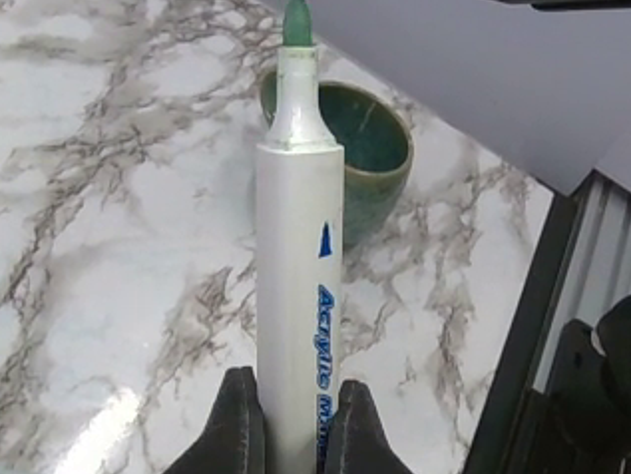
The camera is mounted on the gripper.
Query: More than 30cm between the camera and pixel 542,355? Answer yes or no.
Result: yes
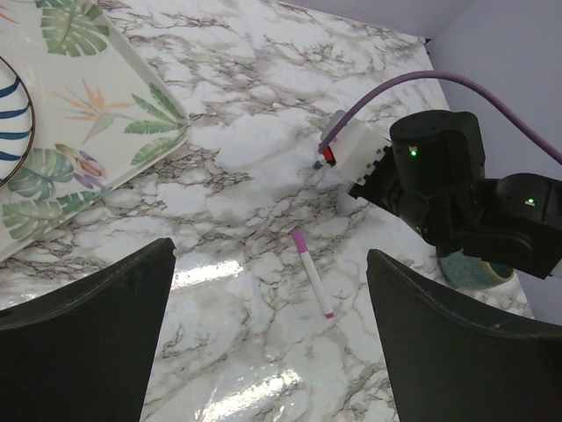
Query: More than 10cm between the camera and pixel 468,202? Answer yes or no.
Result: yes
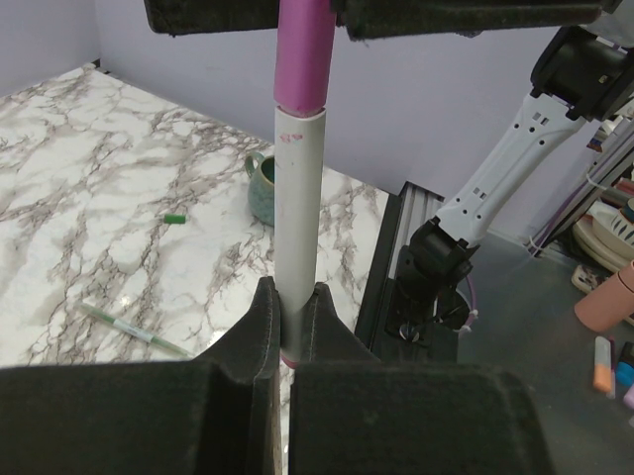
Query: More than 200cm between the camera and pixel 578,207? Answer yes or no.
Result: no
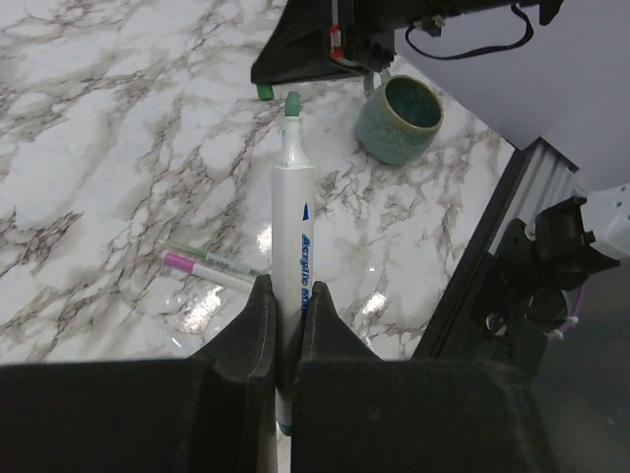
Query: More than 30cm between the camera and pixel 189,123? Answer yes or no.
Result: yes
